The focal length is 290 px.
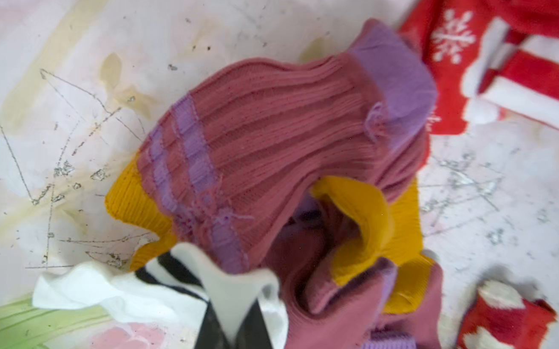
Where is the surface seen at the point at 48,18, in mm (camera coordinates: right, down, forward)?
(-119, -75, 123)

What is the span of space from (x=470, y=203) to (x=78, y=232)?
0.276 metres

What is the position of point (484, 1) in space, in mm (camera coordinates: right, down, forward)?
(100, -82, 152)

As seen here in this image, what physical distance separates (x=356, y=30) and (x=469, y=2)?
0.052m

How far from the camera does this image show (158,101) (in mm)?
153

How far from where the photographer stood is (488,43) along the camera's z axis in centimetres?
17.0

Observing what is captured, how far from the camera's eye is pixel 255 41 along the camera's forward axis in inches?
6.10

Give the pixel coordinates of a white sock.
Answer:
[140,298]

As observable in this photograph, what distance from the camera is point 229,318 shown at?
0.080 m

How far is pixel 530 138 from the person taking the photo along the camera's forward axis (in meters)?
0.231

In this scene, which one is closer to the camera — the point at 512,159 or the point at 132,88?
the point at 132,88

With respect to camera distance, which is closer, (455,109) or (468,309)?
(455,109)

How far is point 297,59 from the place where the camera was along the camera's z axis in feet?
0.542

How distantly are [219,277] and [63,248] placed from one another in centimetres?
15.3

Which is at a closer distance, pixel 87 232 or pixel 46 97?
pixel 46 97

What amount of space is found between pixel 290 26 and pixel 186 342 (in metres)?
0.226

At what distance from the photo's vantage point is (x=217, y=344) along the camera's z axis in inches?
2.85

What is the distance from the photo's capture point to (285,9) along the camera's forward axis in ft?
0.501
